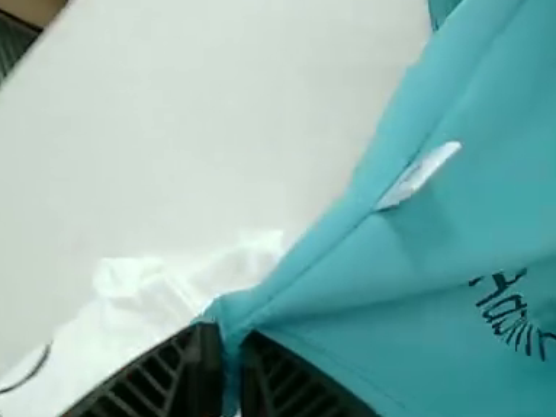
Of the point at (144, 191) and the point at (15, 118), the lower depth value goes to the point at (144, 191).
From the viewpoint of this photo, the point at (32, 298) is 17 inches away.
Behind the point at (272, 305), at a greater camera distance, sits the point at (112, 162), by 11 inches.
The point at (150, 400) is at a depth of 4 inches.
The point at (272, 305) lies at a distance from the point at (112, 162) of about 12 inches.
